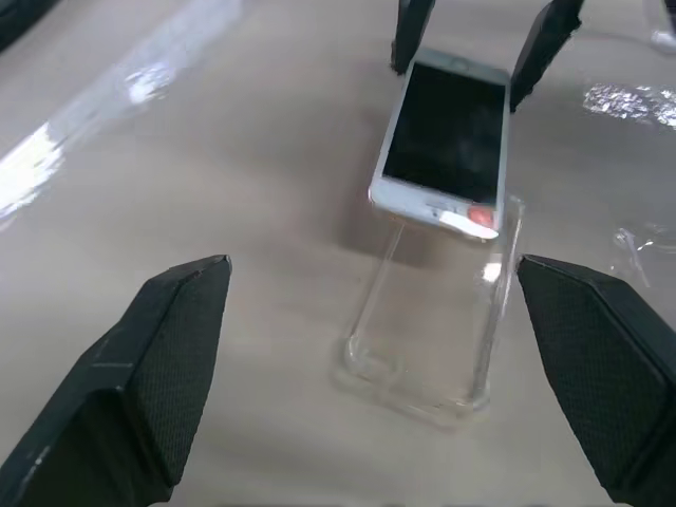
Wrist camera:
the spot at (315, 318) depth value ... 0.177 m
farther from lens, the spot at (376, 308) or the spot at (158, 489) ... The spot at (376, 308)
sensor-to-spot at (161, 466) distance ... 0.064 m
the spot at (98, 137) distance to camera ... 0.240 m
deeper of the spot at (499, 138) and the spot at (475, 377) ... The spot at (499, 138)
